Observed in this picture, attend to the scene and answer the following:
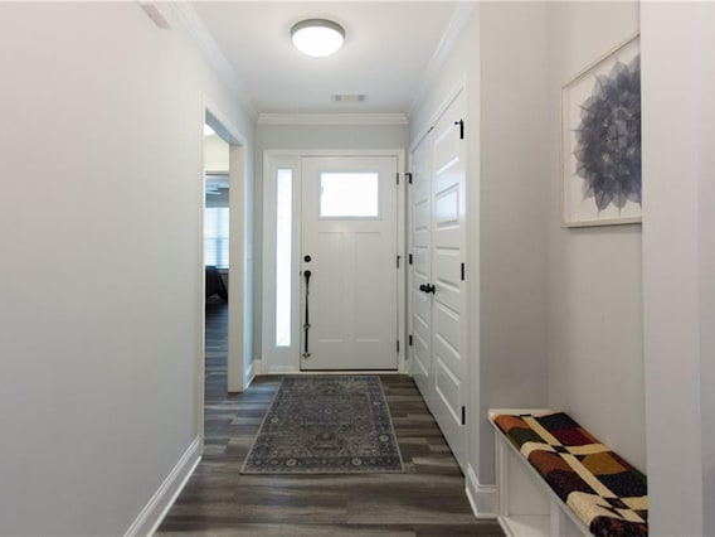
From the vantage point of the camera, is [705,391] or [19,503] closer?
[705,391]

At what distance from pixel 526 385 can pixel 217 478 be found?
1645mm

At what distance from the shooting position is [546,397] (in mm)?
1655

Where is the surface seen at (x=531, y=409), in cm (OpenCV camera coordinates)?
(80, 64, 165)

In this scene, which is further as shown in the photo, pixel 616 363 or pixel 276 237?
pixel 276 237

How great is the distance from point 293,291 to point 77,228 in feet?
7.94

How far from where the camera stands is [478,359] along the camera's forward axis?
5.46 feet

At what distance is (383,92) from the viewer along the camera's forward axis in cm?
292

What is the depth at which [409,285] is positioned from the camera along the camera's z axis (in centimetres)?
341

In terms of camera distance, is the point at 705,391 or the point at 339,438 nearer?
the point at 705,391

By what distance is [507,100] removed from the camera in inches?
64.3

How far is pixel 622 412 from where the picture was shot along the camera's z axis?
1250 millimetres

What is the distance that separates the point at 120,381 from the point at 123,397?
0.07m

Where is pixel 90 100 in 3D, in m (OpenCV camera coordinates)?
(-0.87, -0.54, 1.17)

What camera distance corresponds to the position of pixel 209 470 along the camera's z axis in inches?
78.1

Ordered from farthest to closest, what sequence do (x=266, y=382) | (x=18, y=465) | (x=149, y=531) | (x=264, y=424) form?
(x=266, y=382)
(x=264, y=424)
(x=149, y=531)
(x=18, y=465)

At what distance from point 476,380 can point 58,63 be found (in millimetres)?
1927

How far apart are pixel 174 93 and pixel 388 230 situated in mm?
2147

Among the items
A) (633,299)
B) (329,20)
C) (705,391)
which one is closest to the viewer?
(705,391)

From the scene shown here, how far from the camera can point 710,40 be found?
2.34ft

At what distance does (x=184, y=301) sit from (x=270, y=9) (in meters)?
1.59

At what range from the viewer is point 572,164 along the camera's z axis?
147 cm

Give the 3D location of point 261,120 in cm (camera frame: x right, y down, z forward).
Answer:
(-91, -140, 342)
